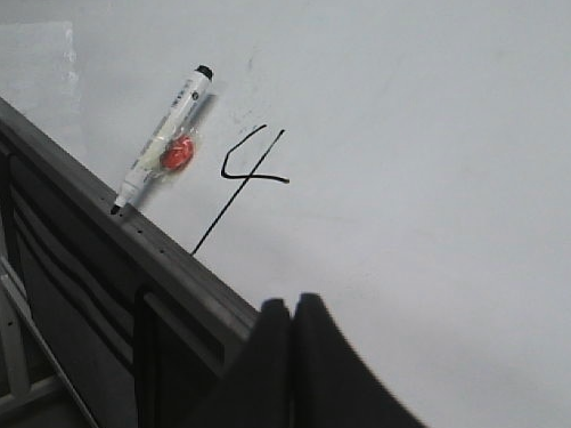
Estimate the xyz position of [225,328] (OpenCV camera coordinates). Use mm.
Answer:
(-35, 67, 332)

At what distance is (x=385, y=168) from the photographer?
1.070ft

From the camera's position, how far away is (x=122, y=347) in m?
0.526

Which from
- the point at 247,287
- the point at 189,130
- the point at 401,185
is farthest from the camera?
the point at 189,130

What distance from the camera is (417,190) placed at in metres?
0.308

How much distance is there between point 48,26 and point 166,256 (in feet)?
1.419

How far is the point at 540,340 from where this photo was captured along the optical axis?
0.801ft

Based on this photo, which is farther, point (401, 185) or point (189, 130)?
point (189, 130)

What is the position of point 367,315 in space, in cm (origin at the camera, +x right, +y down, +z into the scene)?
(4.2, 5.2, 29.1)

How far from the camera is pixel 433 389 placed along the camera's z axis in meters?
0.258

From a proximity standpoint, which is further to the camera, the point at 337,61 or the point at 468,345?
the point at 337,61

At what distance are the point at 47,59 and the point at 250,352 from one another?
0.630m

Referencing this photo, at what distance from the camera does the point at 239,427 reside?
0.231 ft

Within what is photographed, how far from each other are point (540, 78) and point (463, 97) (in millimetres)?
41

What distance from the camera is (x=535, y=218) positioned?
0.268 metres

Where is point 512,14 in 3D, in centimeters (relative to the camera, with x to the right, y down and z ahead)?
(13.5, -11.9, 32.7)

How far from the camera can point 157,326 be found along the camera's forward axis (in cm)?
44.4

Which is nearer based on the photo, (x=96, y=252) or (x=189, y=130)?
(x=189, y=130)

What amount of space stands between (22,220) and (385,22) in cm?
52.9

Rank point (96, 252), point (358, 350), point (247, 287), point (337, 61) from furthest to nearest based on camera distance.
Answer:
1. point (96, 252)
2. point (337, 61)
3. point (247, 287)
4. point (358, 350)

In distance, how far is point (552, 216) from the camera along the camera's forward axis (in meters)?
0.264

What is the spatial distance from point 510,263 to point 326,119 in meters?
0.155

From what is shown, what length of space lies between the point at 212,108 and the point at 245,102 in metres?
0.032
